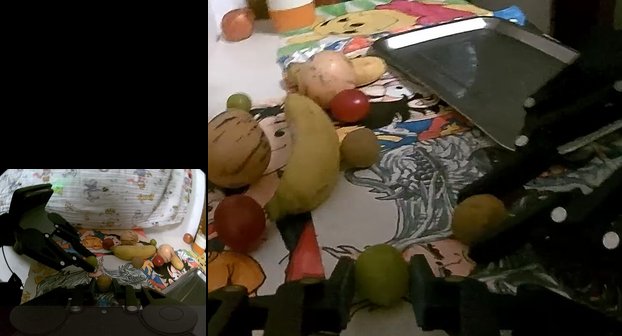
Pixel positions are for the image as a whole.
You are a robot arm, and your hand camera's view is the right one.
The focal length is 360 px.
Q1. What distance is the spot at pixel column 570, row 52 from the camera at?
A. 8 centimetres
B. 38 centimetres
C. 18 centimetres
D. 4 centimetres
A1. B.

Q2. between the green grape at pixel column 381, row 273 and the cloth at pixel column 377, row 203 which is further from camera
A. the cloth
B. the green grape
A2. A.

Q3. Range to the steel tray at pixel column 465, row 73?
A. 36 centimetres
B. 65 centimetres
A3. A.

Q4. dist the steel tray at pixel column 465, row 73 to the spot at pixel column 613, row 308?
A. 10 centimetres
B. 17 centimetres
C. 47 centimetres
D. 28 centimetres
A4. D.

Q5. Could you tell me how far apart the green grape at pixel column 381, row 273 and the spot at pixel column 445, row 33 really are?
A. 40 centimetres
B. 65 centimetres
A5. A.

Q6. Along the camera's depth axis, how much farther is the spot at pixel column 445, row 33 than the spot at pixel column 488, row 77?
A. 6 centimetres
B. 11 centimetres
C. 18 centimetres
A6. B.

